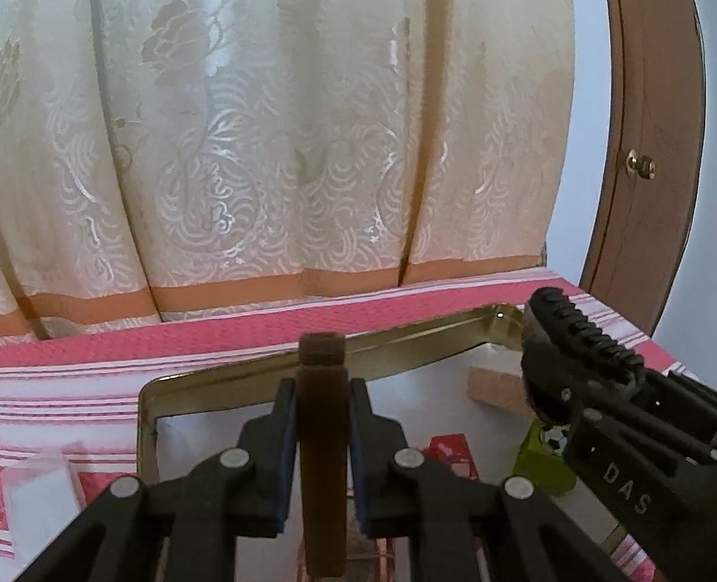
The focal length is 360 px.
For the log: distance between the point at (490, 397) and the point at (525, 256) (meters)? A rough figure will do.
0.33
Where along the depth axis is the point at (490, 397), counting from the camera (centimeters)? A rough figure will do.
23
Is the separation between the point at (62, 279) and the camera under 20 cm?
No.
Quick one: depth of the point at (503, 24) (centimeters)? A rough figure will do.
28
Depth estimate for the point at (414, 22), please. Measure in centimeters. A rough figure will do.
27
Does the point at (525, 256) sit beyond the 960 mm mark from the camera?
No.
